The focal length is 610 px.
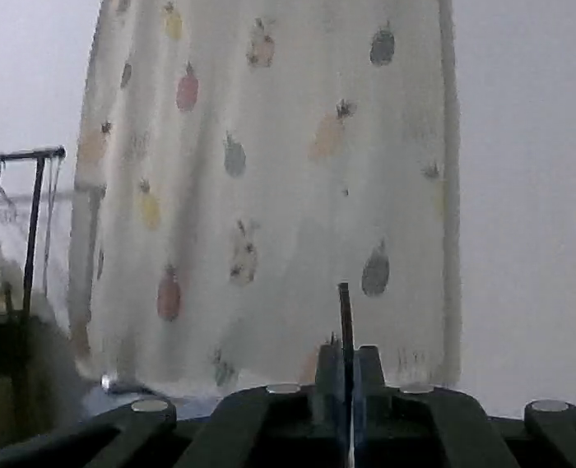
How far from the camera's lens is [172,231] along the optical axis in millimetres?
1734

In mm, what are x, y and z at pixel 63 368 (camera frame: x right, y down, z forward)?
(-697, 414, 1791)

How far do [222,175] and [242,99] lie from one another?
0.743ft

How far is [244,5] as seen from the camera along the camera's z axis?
1780 mm

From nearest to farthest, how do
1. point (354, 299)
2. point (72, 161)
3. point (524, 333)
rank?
point (524, 333)
point (354, 299)
point (72, 161)

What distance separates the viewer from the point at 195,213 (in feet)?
5.644

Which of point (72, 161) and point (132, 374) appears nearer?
point (132, 374)

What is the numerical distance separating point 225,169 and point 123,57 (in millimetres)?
581

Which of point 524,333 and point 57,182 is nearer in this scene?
point 524,333

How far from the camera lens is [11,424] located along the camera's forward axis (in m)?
1.671

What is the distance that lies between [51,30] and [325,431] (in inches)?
91.36

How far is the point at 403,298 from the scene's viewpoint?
1478mm

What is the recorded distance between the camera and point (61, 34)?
206.2 cm

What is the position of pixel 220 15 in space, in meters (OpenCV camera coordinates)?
(-0.213, -0.667, 1.805)

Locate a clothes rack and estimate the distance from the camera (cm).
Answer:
(36, 217), 177.6 cm

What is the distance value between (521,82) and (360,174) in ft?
1.568

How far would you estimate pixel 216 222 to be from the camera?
66.67 inches

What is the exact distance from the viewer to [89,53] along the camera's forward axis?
1986mm
